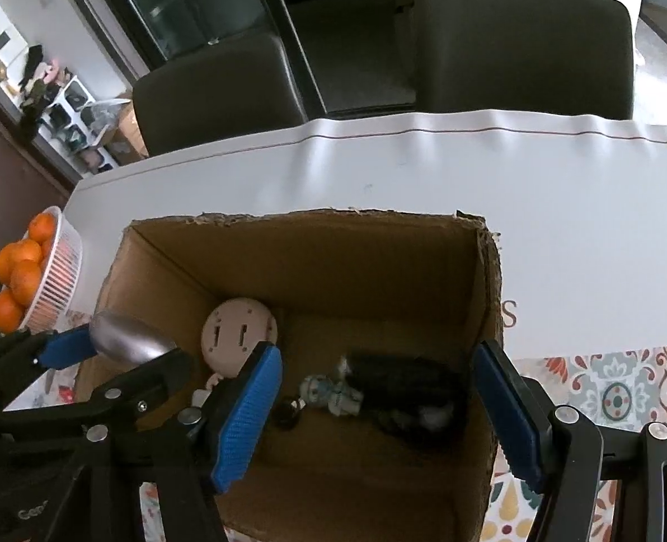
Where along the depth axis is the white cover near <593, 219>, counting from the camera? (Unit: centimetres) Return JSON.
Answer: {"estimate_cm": 26.5}
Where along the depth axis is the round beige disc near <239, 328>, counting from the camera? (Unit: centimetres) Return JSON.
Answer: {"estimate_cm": 27.3}
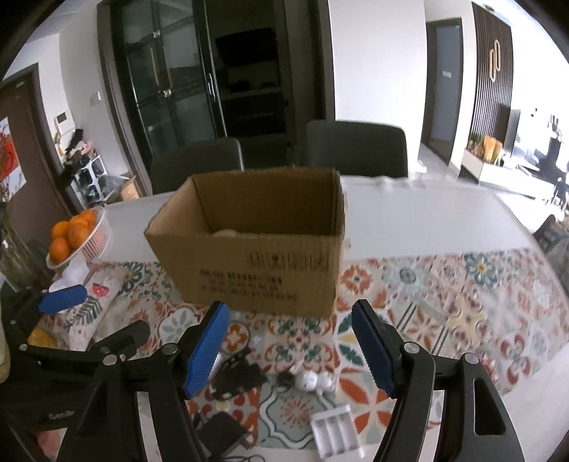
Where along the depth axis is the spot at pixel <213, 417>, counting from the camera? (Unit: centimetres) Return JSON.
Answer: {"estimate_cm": 17.6}
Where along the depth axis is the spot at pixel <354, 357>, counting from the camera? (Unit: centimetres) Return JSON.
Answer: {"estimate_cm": 24.3}
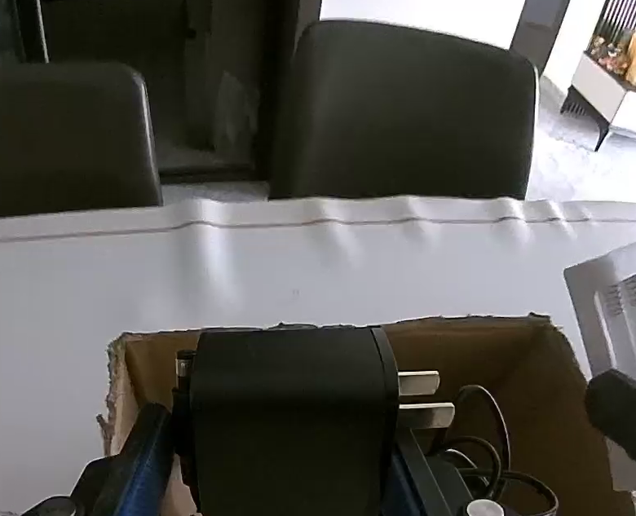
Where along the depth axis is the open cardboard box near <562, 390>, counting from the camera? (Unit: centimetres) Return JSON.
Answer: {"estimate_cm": 25.1}
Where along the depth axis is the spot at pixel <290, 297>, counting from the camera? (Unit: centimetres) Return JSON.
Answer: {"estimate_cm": 43.9}
